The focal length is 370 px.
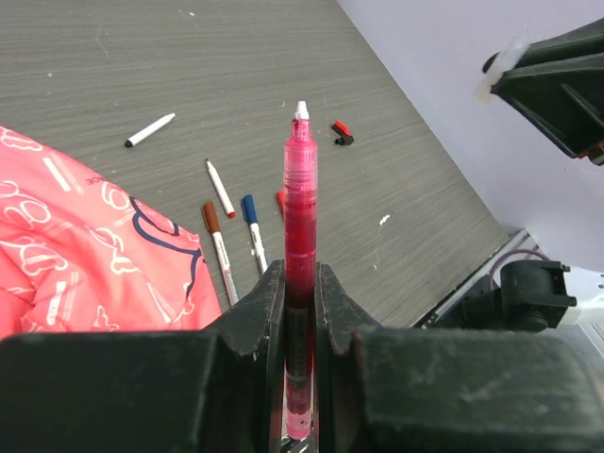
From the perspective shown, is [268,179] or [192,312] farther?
[268,179]

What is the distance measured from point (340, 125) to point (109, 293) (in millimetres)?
448

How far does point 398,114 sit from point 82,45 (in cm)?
55.3

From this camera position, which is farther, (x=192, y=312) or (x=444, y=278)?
(x=444, y=278)

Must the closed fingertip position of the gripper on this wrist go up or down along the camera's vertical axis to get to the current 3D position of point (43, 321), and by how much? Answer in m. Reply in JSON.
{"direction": "down", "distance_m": 0.049}

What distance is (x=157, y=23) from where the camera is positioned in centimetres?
55.4

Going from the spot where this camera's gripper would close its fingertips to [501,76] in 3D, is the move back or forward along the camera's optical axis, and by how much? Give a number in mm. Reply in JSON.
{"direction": "forward", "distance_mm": 63}

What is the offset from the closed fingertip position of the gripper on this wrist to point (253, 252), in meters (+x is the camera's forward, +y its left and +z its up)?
(0.306, 0.058, -0.013)

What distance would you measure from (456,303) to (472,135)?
0.396 metres

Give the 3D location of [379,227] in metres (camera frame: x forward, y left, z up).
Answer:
(0.577, -0.121, 0.000)

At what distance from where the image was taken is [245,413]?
0.198 feet

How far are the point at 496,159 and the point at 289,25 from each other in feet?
1.633

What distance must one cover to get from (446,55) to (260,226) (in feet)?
1.883

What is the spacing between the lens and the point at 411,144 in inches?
28.41

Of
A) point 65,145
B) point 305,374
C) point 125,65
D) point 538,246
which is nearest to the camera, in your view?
point 305,374

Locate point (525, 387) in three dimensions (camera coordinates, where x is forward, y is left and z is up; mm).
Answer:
(32, -19, -14)

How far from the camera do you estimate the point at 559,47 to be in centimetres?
21.2

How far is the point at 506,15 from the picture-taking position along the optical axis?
0.663 metres

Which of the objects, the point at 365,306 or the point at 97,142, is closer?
the point at 97,142

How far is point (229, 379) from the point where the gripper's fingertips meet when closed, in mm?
103

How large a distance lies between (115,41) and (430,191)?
0.557 metres

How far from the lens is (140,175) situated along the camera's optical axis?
1.418 feet

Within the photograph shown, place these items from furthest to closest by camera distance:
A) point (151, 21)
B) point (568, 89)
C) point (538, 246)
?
point (538, 246), point (151, 21), point (568, 89)

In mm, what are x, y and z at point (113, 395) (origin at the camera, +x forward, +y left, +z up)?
(31, 16, -14)

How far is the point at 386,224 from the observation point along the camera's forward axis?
1.927ft

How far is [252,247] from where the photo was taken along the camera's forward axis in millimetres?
458

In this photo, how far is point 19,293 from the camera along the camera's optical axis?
0.282m
